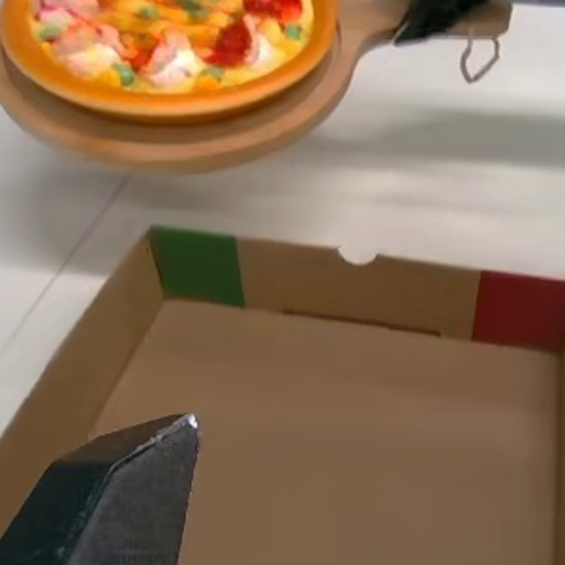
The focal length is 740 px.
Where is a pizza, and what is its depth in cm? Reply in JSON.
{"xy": [173, 6], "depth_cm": 36.3}
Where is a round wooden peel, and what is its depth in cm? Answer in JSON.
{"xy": [244, 137], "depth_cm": 34.5}
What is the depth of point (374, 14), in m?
0.405
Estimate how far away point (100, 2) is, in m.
0.360
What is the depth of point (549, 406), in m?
0.348
